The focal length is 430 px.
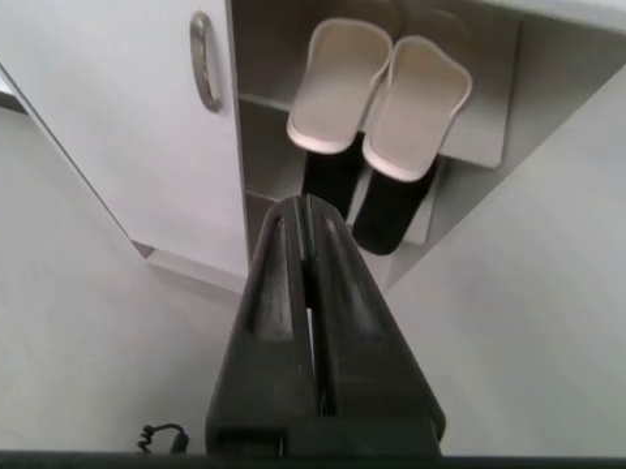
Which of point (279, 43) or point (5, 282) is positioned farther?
point (5, 282)

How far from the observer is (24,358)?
952mm

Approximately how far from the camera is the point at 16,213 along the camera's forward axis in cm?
104.0

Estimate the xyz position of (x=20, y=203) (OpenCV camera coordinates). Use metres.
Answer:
(-0.775, -0.081, 1.049)

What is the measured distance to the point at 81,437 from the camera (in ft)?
2.97

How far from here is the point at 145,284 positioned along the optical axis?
101.7 cm

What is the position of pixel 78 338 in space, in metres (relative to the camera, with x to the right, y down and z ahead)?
(-0.567, 0.251, 0.977)

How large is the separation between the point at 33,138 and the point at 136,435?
2.743ft

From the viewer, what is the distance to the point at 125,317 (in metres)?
1.00

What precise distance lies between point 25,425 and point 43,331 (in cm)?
21.1

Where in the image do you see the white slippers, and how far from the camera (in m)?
[410, 111], 0.471 m

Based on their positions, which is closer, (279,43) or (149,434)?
(279,43)

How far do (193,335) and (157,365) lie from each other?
11.0cm

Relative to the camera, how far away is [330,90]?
474 millimetres

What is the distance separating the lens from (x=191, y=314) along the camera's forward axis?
100.5 cm

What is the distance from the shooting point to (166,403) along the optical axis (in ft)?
3.12

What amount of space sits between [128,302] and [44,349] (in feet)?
0.74
